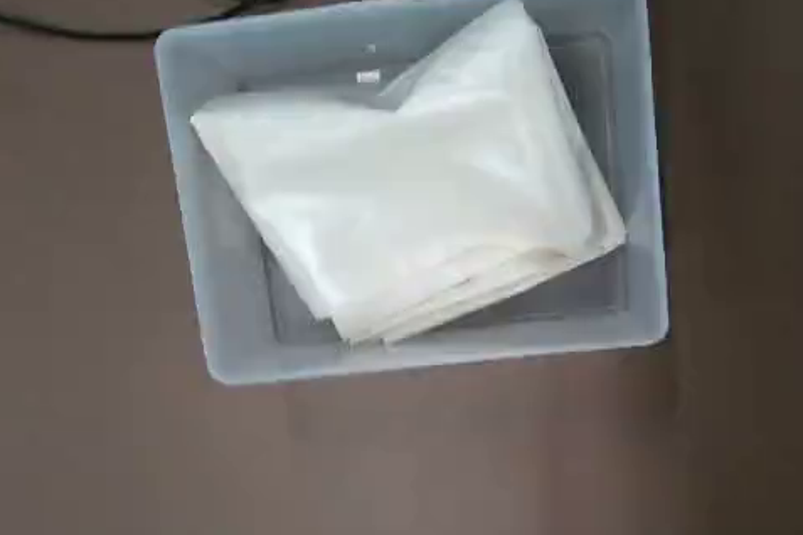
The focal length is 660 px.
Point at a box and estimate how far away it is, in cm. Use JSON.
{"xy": [608, 305], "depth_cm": 53.8}
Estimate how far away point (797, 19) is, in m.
0.494
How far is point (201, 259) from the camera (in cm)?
45.9
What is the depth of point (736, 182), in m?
0.516
